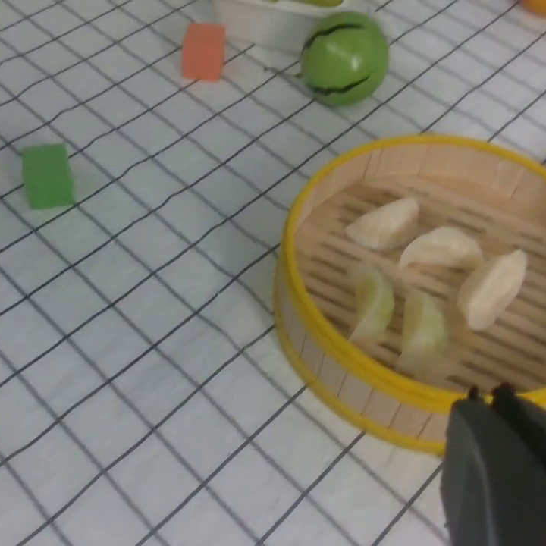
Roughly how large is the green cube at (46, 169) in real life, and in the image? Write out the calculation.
Actual span: about 4.9 cm
Opposite edges: (43, 145), (51, 207)
Span in the image = sqrt((51 - 43)^2 + (207 - 145)^2) = 63 px
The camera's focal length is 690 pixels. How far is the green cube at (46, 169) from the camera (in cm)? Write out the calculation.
Depth = focal length * actual span / span in the image = 690 * 4.9 / 63 = 53.7 cm
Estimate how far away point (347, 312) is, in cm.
47.3
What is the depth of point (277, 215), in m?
0.556
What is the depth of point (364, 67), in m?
0.579
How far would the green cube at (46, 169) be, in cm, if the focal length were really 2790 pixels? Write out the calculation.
Depth = focal length * actual span / span in the image = 2790 * 4.9 / 63 = 217.0 cm
